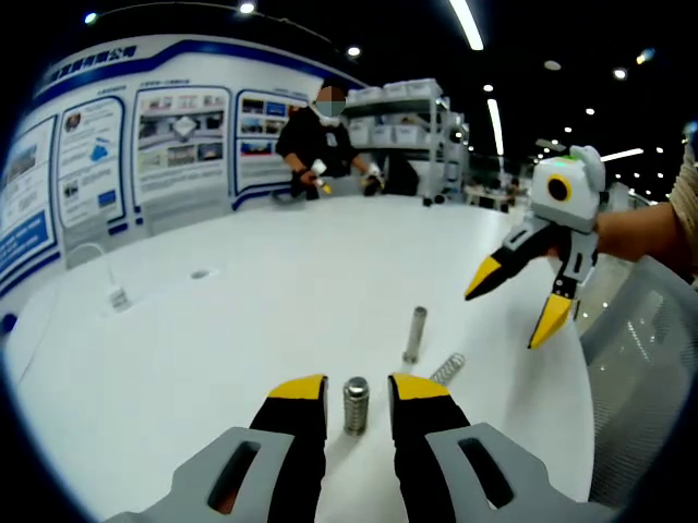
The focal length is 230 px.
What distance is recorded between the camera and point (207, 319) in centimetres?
24.6

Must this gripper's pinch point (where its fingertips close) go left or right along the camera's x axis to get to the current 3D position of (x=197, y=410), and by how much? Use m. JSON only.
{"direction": "left", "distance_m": 0.130}

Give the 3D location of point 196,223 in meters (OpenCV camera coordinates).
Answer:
(-0.662, -0.182, 0.818)

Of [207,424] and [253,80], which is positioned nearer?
[207,424]

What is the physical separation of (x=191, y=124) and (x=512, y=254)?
88.39 inches

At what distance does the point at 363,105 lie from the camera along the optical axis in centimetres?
224.1

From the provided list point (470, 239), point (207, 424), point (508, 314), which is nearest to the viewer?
point (207, 424)

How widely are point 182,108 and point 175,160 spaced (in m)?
0.481

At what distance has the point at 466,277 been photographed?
37.3cm

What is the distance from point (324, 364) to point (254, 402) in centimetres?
7.4

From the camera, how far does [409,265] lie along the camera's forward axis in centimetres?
42.3

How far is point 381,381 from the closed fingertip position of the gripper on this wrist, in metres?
0.080

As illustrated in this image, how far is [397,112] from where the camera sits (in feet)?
7.823

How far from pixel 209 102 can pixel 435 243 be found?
2.183m

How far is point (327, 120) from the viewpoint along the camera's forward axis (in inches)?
52.39

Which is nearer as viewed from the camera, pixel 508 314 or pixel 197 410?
pixel 197 410

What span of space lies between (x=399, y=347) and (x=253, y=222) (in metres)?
0.705

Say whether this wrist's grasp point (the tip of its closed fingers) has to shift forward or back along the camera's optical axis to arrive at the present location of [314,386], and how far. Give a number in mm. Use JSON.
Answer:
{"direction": "back", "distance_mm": 23}

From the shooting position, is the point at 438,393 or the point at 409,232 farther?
the point at 409,232

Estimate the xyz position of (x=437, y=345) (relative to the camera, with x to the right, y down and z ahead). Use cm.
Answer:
(9.0, 8.4, 22.2)

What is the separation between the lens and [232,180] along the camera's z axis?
1868 mm

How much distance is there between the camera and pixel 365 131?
2435 millimetres

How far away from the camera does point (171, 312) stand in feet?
0.821

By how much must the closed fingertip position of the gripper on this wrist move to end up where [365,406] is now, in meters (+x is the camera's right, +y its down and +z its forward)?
(0.005, 0.027, 0.007)

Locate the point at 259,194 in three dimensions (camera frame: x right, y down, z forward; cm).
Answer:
(-94.6, -73.2, 214.5)

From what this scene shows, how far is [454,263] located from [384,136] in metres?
2.403

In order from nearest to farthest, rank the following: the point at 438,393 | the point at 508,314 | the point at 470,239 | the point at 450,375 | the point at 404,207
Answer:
the point at 438,393
the point at 450,375
the point at 508,314
the point at 470,239
the point at 404,207
